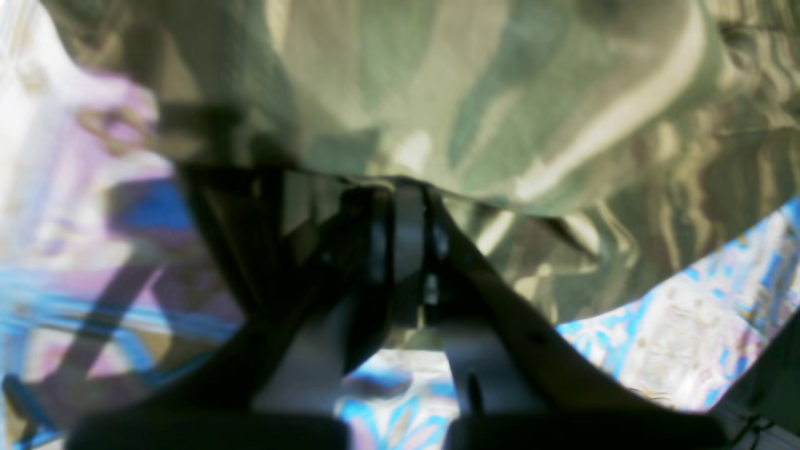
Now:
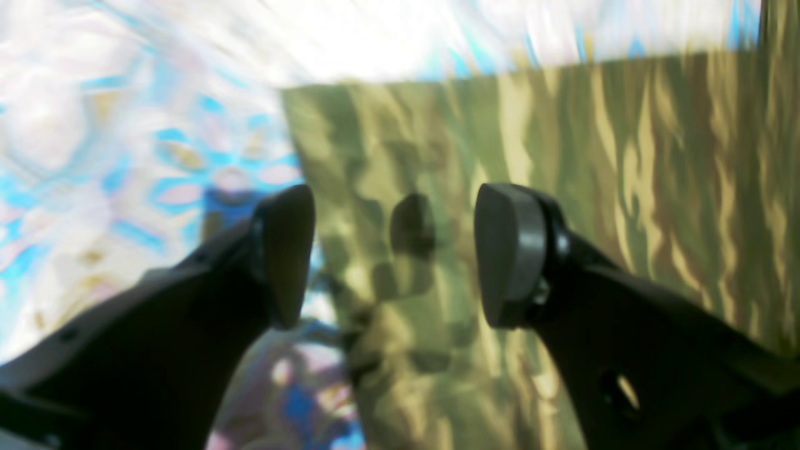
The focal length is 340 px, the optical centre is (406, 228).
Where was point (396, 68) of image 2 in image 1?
out of view
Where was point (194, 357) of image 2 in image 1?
on the gripper
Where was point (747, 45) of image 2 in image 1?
out of view
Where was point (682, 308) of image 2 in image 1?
on the gripper
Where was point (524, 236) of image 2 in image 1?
moved
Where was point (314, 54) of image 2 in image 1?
out of view
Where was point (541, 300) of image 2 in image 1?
on the gripper
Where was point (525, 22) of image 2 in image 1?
out of view
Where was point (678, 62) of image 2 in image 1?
out of view
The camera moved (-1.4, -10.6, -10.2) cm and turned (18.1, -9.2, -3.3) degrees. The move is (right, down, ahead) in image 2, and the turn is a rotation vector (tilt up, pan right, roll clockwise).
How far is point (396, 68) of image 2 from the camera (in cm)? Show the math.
Same point in image 1: out of view, so can't triangulate
Depth ≈ 16.1 cm
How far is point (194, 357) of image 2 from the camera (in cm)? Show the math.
Same point in image 1: it moves with the camera, so can't triangulate
Depth ≈ 6.6 cm
